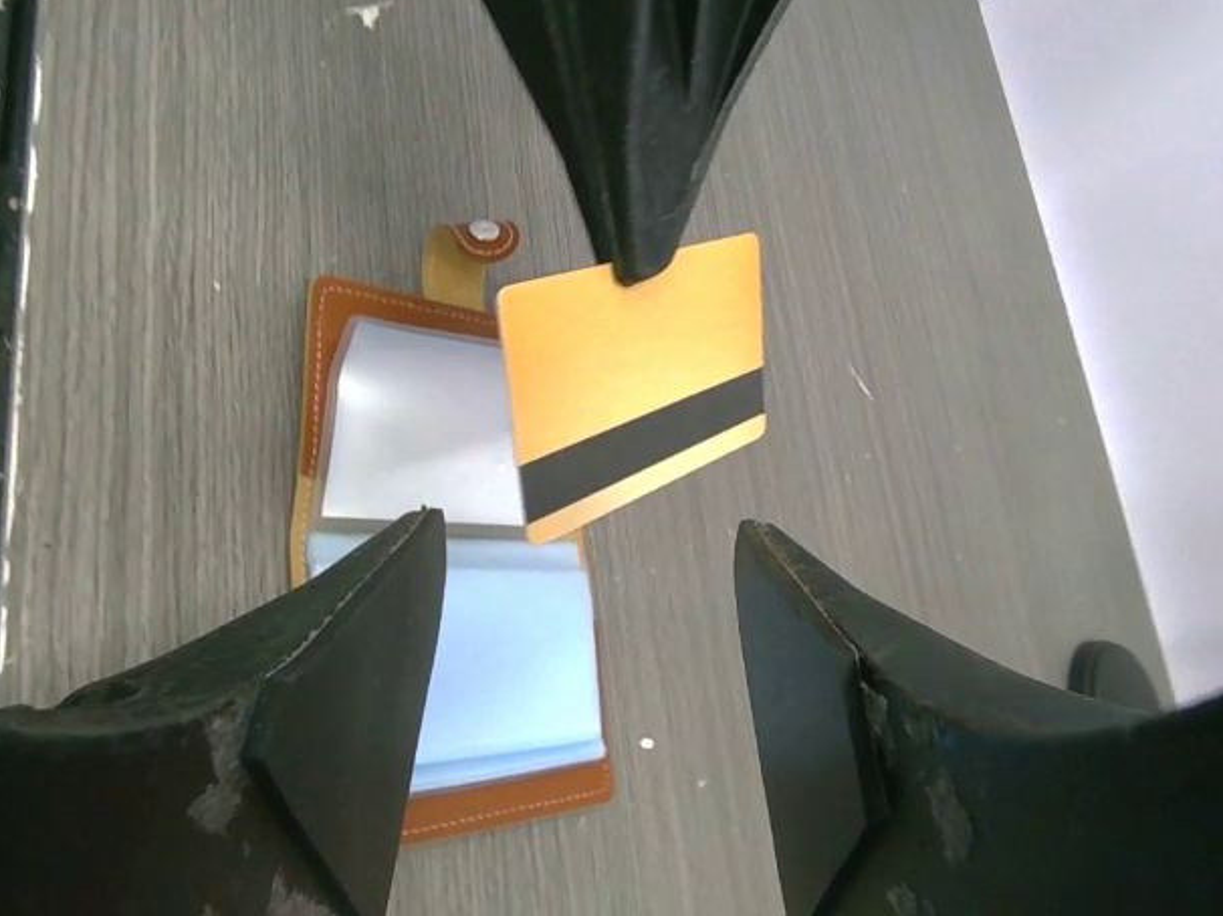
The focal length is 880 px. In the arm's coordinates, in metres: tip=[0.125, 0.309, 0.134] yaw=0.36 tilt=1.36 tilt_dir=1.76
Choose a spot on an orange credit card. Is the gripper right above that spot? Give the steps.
Orange credit card: pixel (632, 360)
Where the gripper would land: (304, 638)
Error right in the picture ≈ 0.020 m
Error up in the picture ≈ 0.045 m
Picture right, in the arm's axes = (cos(yaw), sin(yaw)) = (cos(0.36), sin(0.36)) = (0.936, 0.352)
Picture up, in the arm's axes = (-sin(yaw), cos(yaw)) = (-0.352, 0.936)
Move = error right × picture right + error up × picture up = 0.020 × (0.936, 0.352) + 0.045 × (-0.352, 0.936) = (0.003, 0.049) m
New position = tip + move = (0.125, 0.309) + (0.003, 0.049) = (0.128, 0.358) m
Length of the move = √(0.003² + 0.049²) = 0.049 m
Lined up (within 0.02 m)? 0.049 ≥ 0.02, so no
